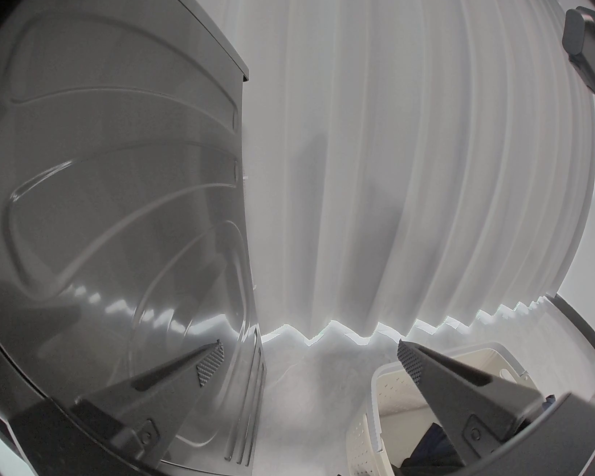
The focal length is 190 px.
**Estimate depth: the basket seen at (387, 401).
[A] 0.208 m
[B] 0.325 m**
[B]

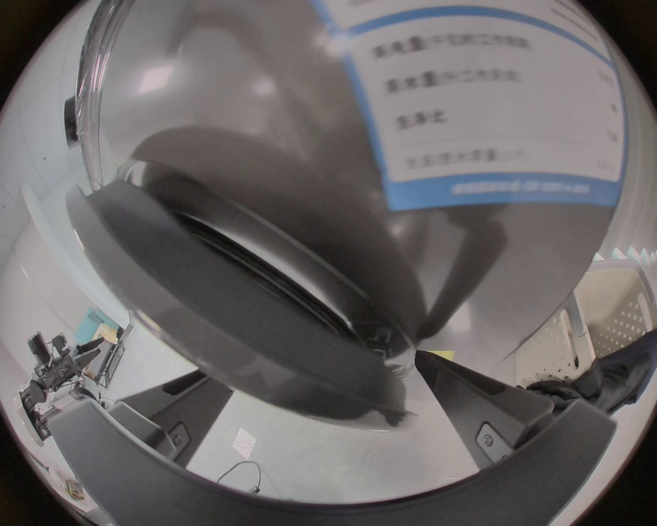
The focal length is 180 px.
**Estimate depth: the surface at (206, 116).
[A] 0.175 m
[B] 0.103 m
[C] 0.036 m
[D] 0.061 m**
[C]

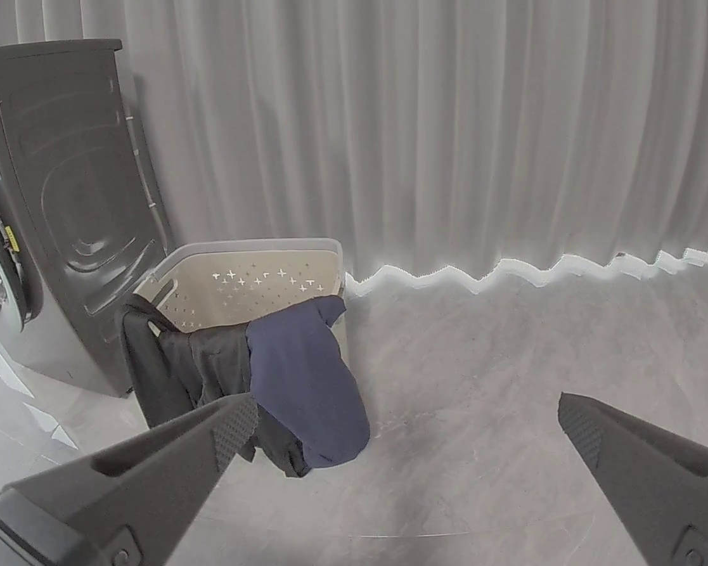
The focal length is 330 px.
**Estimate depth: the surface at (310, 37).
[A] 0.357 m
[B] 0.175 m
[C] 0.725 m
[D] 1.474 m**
[C]

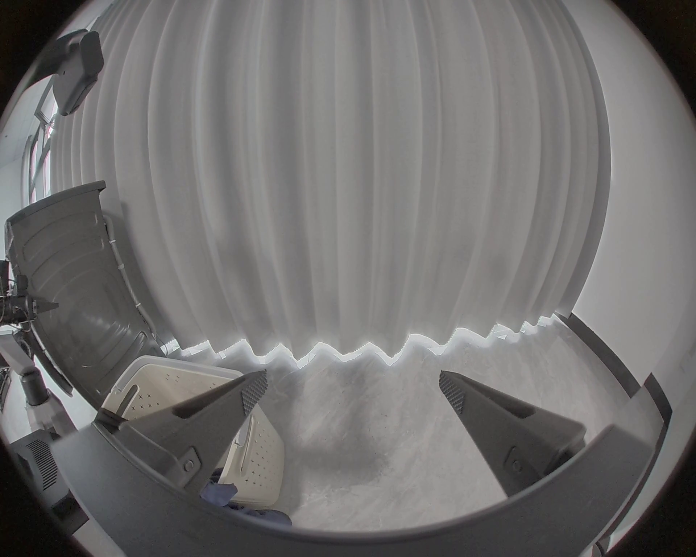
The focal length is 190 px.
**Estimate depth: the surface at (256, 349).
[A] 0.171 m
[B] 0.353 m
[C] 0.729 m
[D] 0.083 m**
[C]

